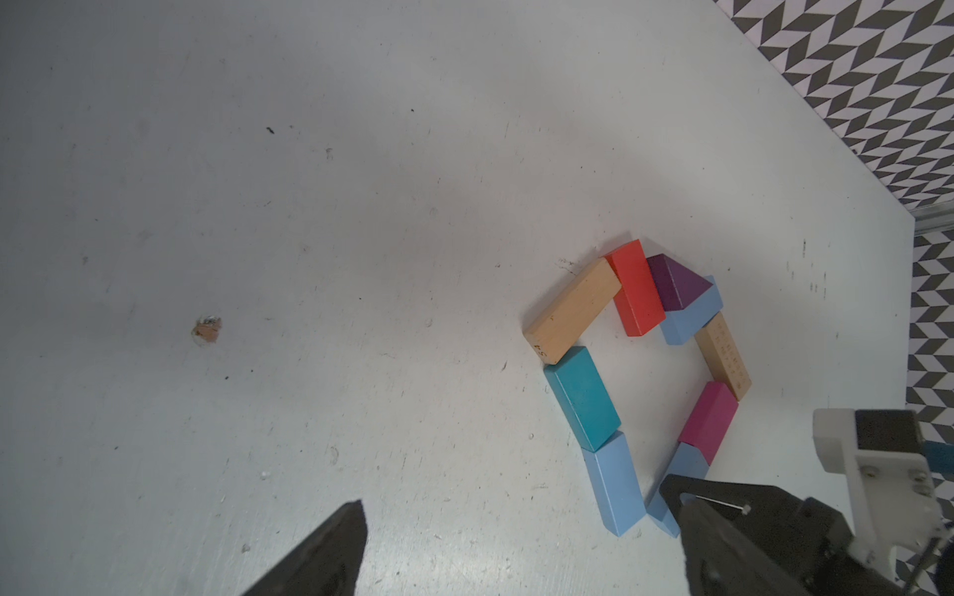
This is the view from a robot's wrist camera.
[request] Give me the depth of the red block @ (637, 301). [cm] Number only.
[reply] 24
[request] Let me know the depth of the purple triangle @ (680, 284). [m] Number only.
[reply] 0.25
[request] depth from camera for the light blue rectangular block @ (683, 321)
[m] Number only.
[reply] 0.26
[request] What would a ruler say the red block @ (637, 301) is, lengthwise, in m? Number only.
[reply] 0.06
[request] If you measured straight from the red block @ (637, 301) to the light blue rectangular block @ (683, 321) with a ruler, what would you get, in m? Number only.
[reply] 0.05
